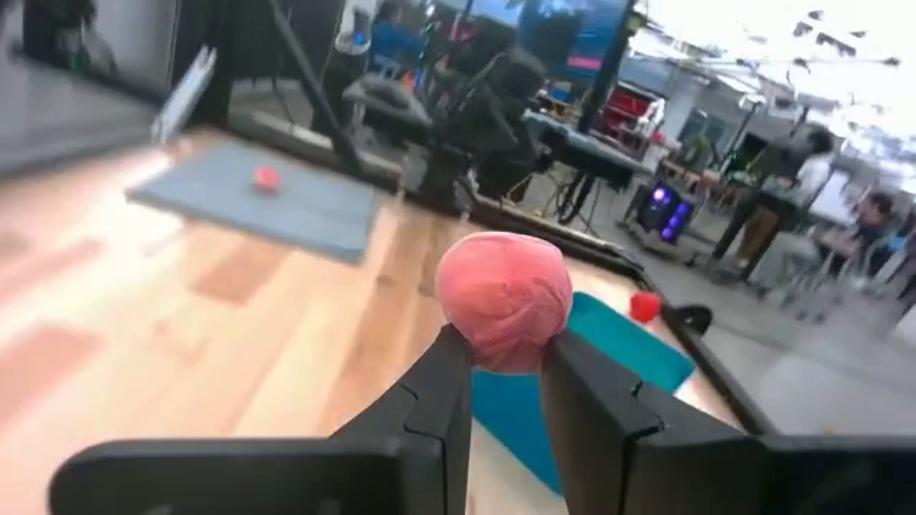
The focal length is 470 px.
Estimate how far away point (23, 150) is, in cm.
44.3
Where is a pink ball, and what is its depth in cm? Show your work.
Pixel: (504, 285)
Endpoints: (504, 233), (504, 372)
Apparent size = 372 − 233 = 139 px
True size ≈ 3.1 cm
Depth = focal length × true size ÷ apparent size = 470 × 3.1 ÷ 139 = 10.5 cm
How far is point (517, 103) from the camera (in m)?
0.553
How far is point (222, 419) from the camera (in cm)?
26.6
